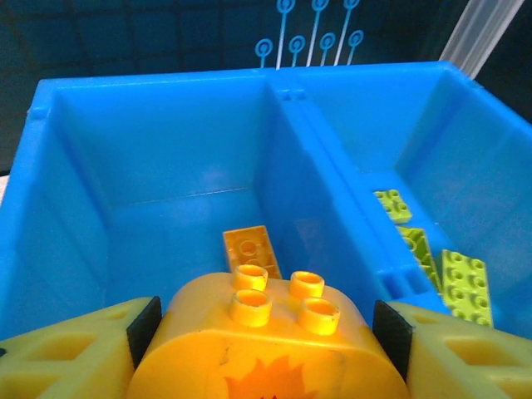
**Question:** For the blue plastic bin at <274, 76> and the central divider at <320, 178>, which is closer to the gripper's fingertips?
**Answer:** central divider

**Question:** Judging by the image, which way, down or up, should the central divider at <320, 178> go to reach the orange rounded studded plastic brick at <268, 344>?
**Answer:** down

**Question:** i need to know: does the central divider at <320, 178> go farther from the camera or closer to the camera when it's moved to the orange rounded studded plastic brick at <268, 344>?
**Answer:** closer

